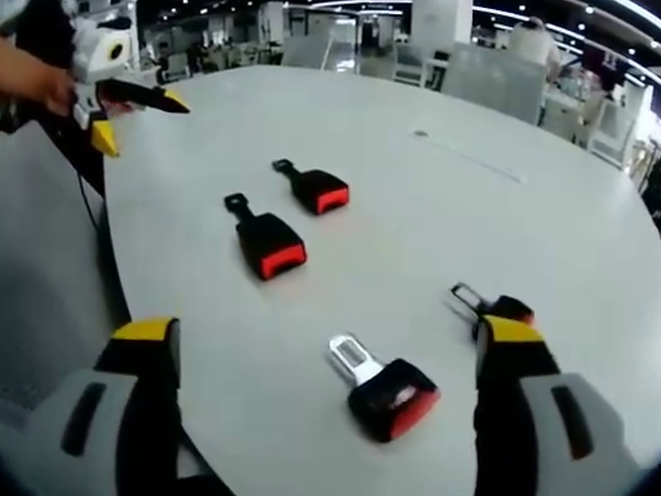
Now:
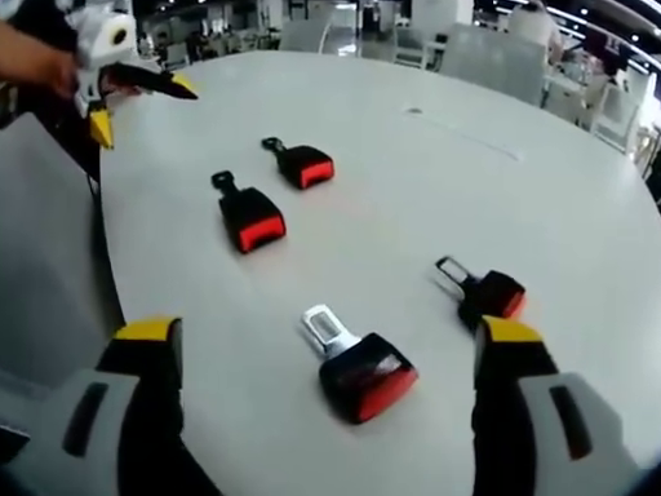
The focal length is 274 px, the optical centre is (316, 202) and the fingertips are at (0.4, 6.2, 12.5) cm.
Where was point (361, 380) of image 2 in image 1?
[391, 403]
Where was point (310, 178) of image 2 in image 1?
[326, 204]
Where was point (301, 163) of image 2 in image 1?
[317, 188]
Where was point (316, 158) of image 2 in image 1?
[332, 184]
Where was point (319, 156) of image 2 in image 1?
[335, 182]
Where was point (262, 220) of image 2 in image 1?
[283, 248]
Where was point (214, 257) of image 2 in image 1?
[233, 283]
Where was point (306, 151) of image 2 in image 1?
[320, 176]
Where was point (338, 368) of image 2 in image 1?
[368, 393]
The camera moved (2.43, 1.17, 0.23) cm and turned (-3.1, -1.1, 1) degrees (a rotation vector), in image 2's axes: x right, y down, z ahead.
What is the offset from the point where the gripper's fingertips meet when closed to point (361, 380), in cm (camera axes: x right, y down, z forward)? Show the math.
Same point in image 1: (391, 403)
Lens distortion: too large to triangulate
Depth by eye ≈ 12.8 cm
Right of the camera ≈ 2.5 cm
Down from the camera ≈ 10.0 cm
Offset = (right, down, depth) - fingertips = (2.5, 10.0, 12.8) - (0.4, 6.2, 12.5) = (2.1, 3.8, 0.3) cm
Would closing now pinch that exact spot? no
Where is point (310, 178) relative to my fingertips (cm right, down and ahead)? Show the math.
Same point in image 1: (326, 204)
Lens distortion: small
Without the rotation = (326, 204) rotated by (3.1, 1.1, -1) degrees = (331, 189)
Shift in x = 331 - 310 = 21 px
Pixels from centre = 331 - 316 = 15 px
Depth = (focal length · move right - pixels from centre · move ahead) / shift = (274 · 2.43 - 15 · 0.23) / 21 = (665.82 - 3.45) / 21 = 662.37 / 21 = 31.5 cm
Right of the camera = (x - centre x) · depth / focal length = (310 - 316) · 31.5 / 274 = -0.7 cm
Down from the camera = (y - centre y) · depth / focal length = (178 - 202) · 31.5 / 274 = -2.8 cm
Offset = (right, down, depth) - fingertips = (-0.7, -2.8, 31.5) - (0.4, 6.2, 12.5) = (-1.1, -9.0, 19.0) cm
Would closing now pinch that exact spot? no
